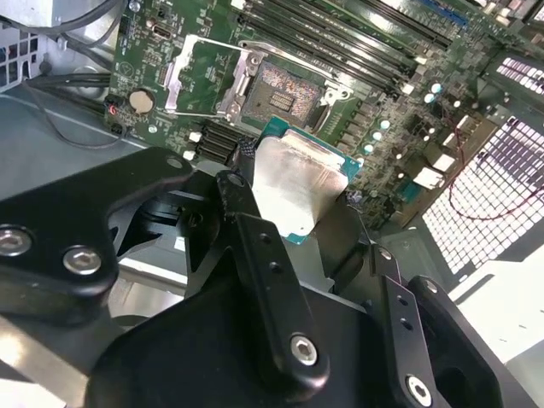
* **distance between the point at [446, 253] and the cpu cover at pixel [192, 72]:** 26.0 cm.
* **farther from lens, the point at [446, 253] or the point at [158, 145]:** The point at [158, 145].
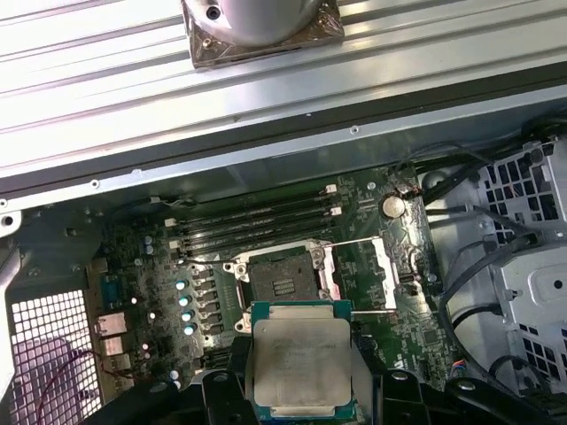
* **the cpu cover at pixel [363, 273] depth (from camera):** 32.2 cm.
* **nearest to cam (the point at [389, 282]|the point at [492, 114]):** The point at [492, 114].
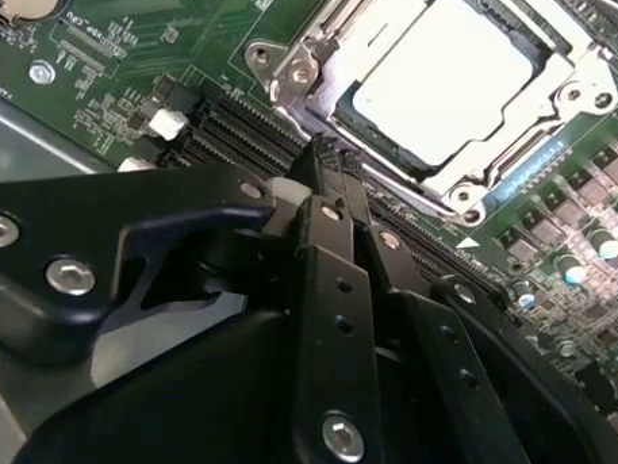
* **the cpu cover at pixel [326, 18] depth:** 15.1 cm.
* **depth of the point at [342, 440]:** 6.4 cm.
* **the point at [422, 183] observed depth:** 18.1 cm.
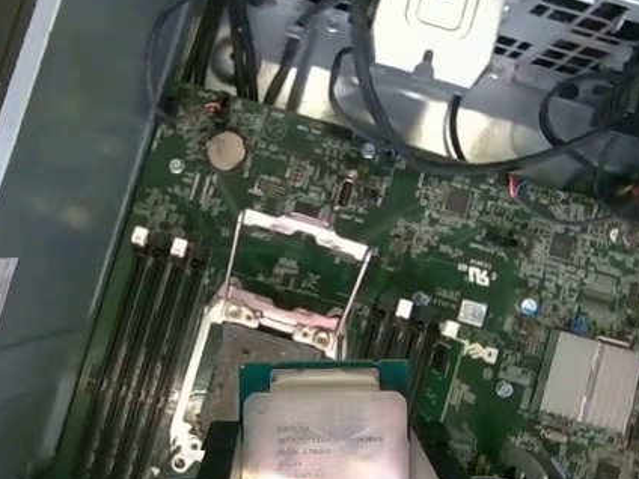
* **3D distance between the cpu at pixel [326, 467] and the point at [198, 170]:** 19.3 cm.
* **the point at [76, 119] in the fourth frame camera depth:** 21.0 cm.
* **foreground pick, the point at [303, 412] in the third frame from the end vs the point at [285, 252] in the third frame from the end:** The point at [303, 412] in the third frame from the end.
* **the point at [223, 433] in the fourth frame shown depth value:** 14.8 cm.
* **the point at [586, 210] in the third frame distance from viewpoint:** 19.3 cm.
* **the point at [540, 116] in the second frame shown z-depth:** 26.2 cm.
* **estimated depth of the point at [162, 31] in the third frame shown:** 15.7 cm.
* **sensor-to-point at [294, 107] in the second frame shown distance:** 35.7 cm.
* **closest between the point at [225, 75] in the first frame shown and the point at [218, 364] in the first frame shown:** The point at [218, 364] in the first frame shown.
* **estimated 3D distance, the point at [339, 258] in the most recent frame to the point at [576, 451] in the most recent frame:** 15.4 cm.
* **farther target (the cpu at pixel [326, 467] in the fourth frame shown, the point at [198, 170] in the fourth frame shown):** The point at [198, 170] in the fourth frame shown.
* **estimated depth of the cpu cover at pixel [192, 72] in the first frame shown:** 28.5 cm.
